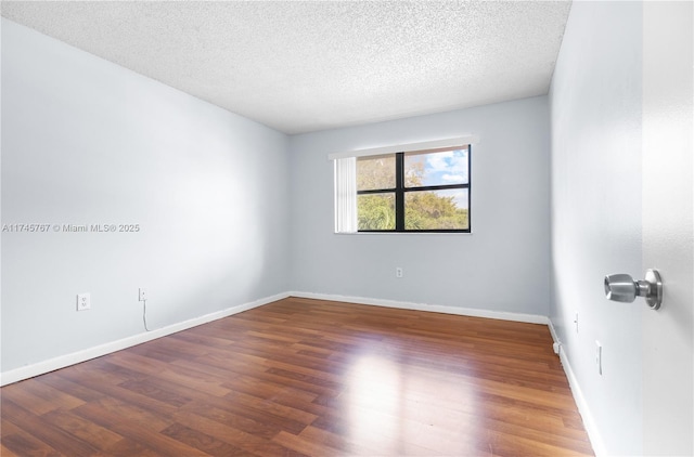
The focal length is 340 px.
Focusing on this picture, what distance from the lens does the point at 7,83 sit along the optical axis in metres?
2.16

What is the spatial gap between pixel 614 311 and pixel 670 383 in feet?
2.15

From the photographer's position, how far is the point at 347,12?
2092 millimetres

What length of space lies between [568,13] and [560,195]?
1182 mm

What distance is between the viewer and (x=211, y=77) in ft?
9.85

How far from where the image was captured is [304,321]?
140 inches

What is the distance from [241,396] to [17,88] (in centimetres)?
244

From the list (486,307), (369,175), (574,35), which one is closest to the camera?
(574,35)

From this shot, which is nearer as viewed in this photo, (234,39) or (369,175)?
(234,39)

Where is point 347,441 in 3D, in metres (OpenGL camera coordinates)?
(0.00, -0.97, -1.55)

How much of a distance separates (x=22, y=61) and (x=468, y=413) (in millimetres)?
3487

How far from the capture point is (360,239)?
14.3 ft

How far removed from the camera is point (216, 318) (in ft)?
12.0

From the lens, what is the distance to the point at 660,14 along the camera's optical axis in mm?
633

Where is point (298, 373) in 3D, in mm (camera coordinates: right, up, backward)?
(-325, -974, -2277)

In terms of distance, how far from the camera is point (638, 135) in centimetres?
91

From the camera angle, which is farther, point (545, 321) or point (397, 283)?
point (397, 283)

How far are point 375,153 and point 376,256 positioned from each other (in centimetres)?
129

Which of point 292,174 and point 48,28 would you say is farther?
point 292,174

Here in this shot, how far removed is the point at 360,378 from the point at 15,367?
222 cm

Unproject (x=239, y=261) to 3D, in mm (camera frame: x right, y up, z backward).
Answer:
(-1274, -391, -3996)

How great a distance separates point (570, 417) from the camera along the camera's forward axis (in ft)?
5.62

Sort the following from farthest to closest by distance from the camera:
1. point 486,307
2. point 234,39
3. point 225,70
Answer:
point 486,307 → point 225,70 → point 234,39
